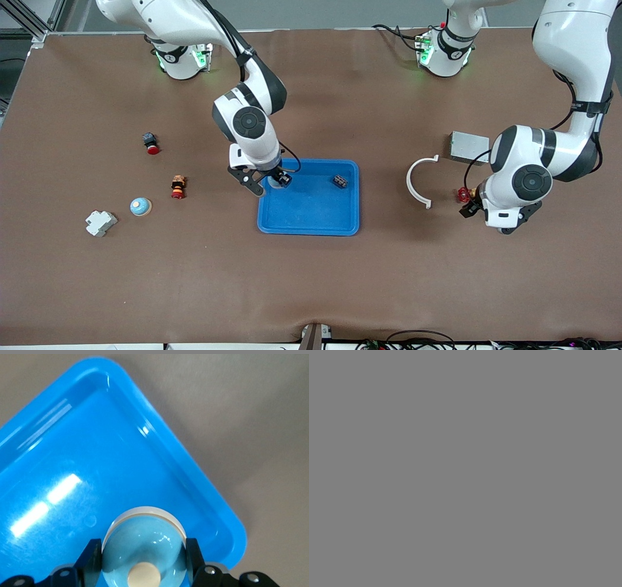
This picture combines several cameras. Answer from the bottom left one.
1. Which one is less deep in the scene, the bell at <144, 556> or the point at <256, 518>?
The bell at <144, 556>
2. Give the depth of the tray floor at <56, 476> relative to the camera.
About 26.4 centimeters
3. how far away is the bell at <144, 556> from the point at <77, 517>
About 16.1 centimeters
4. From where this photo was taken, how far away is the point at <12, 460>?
About 25.8 centimeters
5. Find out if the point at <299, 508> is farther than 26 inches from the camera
No
